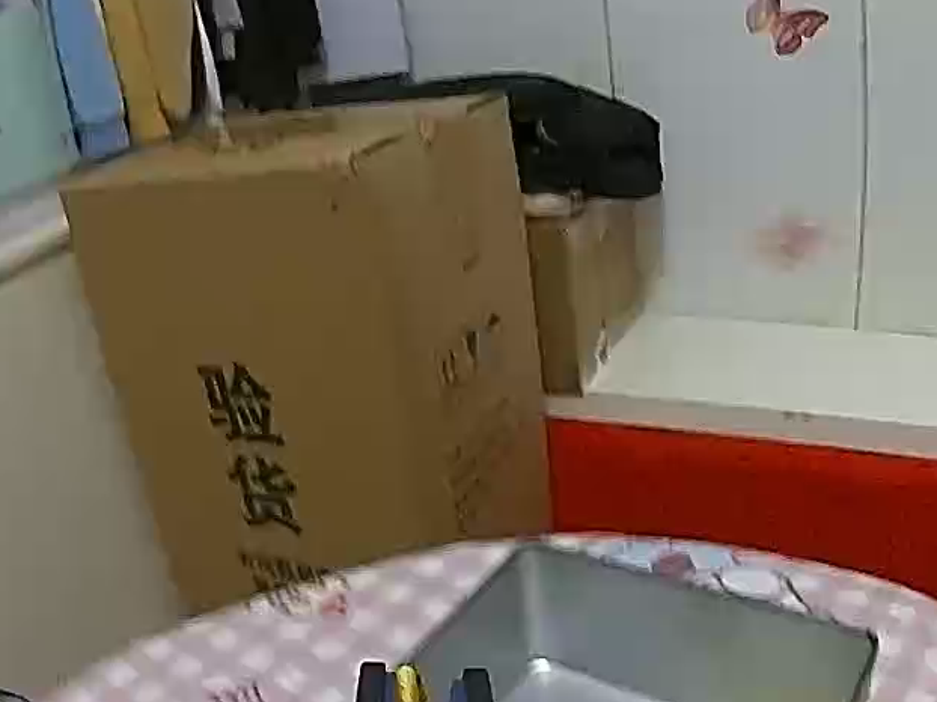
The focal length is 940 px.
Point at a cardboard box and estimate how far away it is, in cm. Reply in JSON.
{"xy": [314, 321], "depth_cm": 92.0}
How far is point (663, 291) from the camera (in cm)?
147.1
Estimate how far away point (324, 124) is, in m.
1.040
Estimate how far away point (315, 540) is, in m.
1.090
